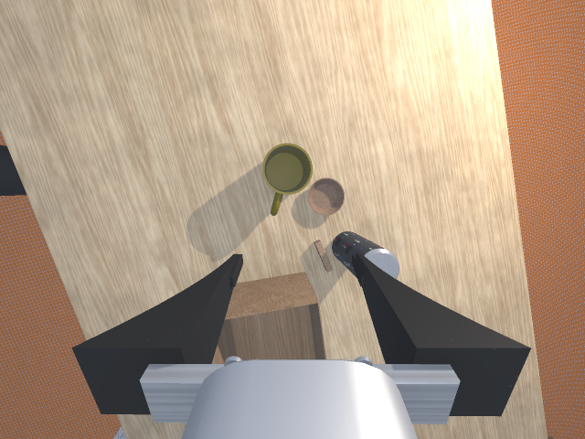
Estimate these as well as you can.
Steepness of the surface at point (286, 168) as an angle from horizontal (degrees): 0
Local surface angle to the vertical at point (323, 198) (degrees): 90
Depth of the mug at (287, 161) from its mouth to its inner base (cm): 5.6
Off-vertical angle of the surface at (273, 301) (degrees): 0
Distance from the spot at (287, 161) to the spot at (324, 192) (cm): 7.8
